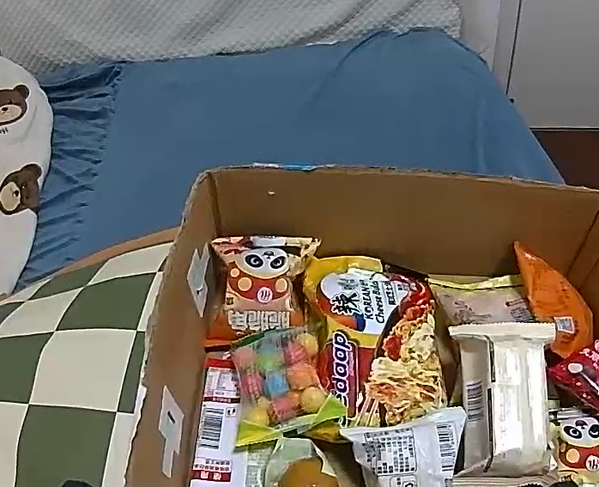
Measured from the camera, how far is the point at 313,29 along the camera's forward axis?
153.1 centimetres

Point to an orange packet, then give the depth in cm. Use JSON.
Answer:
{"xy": [551, 289], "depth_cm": 38.3}

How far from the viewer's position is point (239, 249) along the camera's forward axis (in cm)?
39.8

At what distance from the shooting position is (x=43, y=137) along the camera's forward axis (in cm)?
123.1

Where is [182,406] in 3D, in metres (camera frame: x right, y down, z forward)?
(-0.077, 0.104, 0.324)

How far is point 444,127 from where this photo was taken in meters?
1.168

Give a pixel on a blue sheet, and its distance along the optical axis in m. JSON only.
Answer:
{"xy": [315, 109], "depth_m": 1.261}

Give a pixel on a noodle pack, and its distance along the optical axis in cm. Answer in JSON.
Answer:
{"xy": [405, 350], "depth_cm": 35.4}

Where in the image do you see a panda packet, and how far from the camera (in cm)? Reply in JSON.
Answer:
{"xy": [261, 285], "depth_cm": 37.6}

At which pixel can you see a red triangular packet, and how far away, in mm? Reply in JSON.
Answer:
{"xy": [594, 371], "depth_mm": 319}

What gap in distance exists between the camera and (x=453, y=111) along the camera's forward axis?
3.978 feet

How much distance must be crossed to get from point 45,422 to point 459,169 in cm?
92.6

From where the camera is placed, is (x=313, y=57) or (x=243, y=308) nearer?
(x=243, y=308)

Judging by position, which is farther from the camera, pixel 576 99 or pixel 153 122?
pixel 576 99

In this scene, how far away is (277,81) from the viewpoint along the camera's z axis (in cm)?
136.7

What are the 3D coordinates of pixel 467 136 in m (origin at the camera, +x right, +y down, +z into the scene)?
(0.373, -0.248, 1.137)

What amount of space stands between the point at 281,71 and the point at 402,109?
1.213ft

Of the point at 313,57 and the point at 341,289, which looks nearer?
the point at 341,289

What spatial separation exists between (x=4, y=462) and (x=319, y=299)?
0.892ft

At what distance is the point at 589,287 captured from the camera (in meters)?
0.398

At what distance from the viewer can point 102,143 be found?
124.8 cm

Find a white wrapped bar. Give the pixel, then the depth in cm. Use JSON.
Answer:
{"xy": [512, 397], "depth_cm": 29.5}

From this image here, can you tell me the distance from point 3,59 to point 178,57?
0.537 metres
